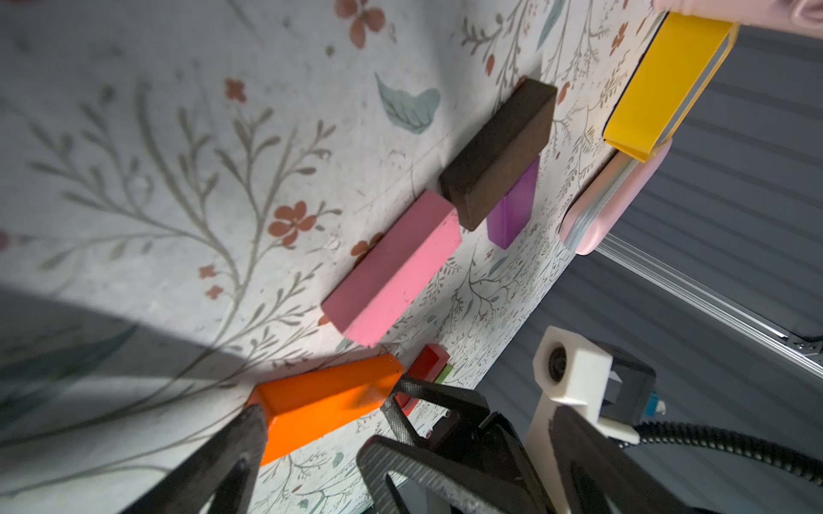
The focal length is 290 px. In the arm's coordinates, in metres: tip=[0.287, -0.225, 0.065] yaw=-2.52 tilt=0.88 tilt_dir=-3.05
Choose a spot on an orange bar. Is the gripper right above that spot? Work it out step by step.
Orange bar: at (313, 402)
Where the gripper would land: (326, 325)
Error right in the image ≈ -0.020 m
Error up in the image ≈ -0.018 m
Image right, in the arm's axes = (cos(yaw), sin(yaw)) = (cos(-2.52), sin(-2.52)) = (-0.813, -0.582)
Image up, in the arm's axes = (-sin(yaw), cos(yaw)) = (0.582, -0.813)
Move = error right × image right + error up × image up = -0.020 × (-0.813, -0.582) + (-0.018) × (0.582, -0.813) = (0.006, 0.026) m
Goal = tip + move = (0.287, -0.225) + (0.006, 0.026) = (0.293, -0.199) m
Length of the move = √(0.006² + 0.026²) = 0.027 m
Lined up (within 0.02 m)? 0.027 ≥ 0.02, so no
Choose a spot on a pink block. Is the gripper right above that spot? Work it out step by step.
Pink block: at (373, 297)
Where the gripper would land: (326, 325)
Error right in the image ≈ 0.014 m
Error up in the image ≈ 0.018 m
Image right, in the arm's axes = (cos(yaw), sin(yaw)) = (cos(-2.52), sin(-2.52)) = (-0.813, -0.582)
Image up, in the arm's axes = (-sin(yaw), cos(yaw)) = (0.582, -0.813)
Move = error right × image right + error up × image up = 0.014 × (-0.813, -0.582) + 0.018 × (0.582, -0.813) = (-0.001, -0.023) m
Goal = tip + move = (0.287, -0.225) + (-0.001, -0.023) = (0.286, -0.248) m
Length of the move = √((-0.001)² + (-0.023)²) = 0.023 m
Lined up (within 0.02 m)? 0.023 ≥ 0.02, so no
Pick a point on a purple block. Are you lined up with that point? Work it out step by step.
Purple block: at (507, 220)
Where the gripper would land: (326, 325)
Error right in the image ≈ 0.108 m
Error up in the image ≈ -0.006 m (as if seen from straight overhead; perspective puts the point's pixel above the landing spot)
Image right, in the arm's axes = (cos(yaw), sin(yaw)) = (cos(-2.52), sin(-2.52)) = (-0.813, -0.582)
Image up, in the arm's axes = (-sin(yaw), cos(yaw)) = (0.582, -0.813)
Move = error right × image right + error up × image up = 0.108 × (-0.813, -0.582) + (-0.006) × (0.582, -0.813) = (-0.091, -0.058) m
Goal = tip + move = (0.287, -0.225) + (-0.091, -0.058) = (0.196, -0.283) m
Length of the move = √((-0.091)² + (-0.058)²) = 0.108 m
Lined up (within 0.02 m)? 0.108 ≥ 0.02, so no
